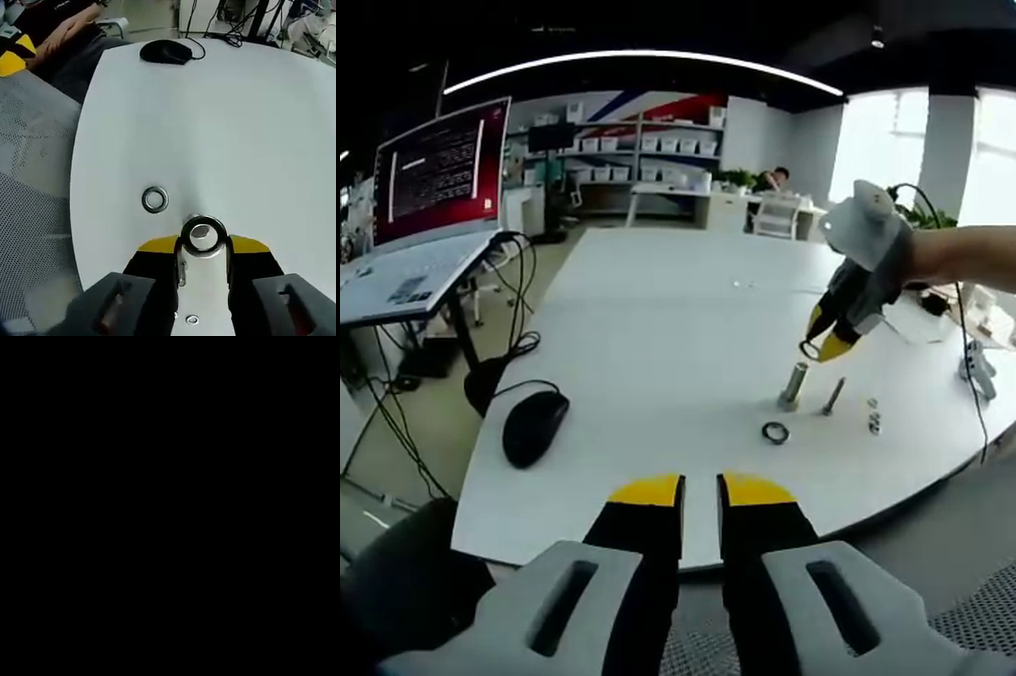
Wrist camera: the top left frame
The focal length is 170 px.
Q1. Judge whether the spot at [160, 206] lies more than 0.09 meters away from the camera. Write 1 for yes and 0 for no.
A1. 1

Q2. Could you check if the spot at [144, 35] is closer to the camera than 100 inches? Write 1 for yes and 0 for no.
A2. 1

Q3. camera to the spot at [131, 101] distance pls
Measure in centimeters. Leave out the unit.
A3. 28.0

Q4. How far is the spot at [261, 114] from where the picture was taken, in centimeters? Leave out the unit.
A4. 25.4

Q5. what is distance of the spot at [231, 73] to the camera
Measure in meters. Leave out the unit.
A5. 0.286

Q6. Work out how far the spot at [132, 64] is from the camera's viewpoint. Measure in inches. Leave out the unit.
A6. 12.4

